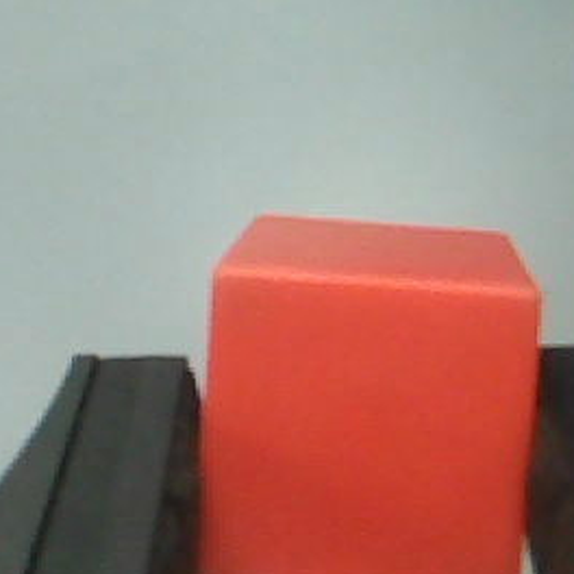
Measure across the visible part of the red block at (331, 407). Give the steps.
Actual span ≈ 3.0 cm
Edge pixels: (206, 397), (531, 425)
Span in the image = √((531 − 206)² + (425 − 397)²) = 326 px
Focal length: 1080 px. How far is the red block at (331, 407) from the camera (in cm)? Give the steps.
Distance from the camera = focal length × actual span / span in the image = 1080 × 3.0 / 326 = 9.9 cm
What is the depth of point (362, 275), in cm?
10.5
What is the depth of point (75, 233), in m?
1.372
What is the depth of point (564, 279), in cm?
132.4
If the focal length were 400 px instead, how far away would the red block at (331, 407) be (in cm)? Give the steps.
Distance from the camera = focal length × actual span / span in the image = 400 × 3.0 / 326 = 3.7 cm
